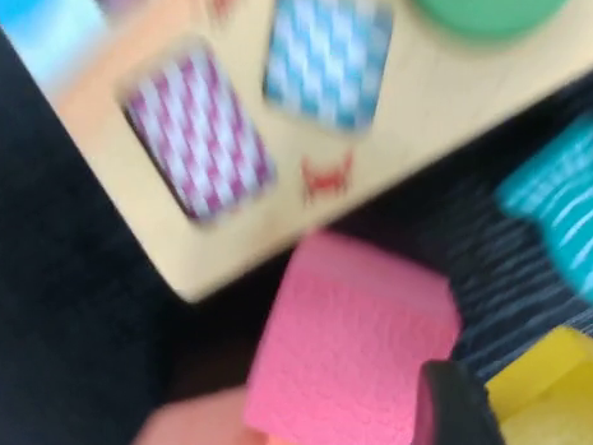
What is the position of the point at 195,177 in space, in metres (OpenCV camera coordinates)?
(-0.024, -0.011, 0.184)

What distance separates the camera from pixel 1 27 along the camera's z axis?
183mm

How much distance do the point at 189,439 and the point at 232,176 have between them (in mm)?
62

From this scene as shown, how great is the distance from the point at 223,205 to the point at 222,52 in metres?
0.036

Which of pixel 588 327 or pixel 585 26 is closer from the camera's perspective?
pixel 585 26

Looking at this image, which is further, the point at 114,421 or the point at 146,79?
the point at 114,421

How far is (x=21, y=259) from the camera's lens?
0.196 metres

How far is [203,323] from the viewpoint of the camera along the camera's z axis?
0.195 m

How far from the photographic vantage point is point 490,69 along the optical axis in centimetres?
17.1

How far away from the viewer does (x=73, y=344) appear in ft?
0.656

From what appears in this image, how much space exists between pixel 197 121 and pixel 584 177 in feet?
0.289

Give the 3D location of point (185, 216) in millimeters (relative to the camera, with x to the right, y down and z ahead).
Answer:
(-27, -2, 187)

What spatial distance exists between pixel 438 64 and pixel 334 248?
47 mm

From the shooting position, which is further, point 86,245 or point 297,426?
point 86,245

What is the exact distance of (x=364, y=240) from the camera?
18.8cm

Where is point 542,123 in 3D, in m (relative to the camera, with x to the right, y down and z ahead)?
(0.057, -0.023, 0.180)

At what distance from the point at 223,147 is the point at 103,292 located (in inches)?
1.95

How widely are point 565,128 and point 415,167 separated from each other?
1.38 inches

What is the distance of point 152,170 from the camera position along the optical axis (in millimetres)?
185

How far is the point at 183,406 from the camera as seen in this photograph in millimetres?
195

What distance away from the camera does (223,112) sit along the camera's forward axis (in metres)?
0.180
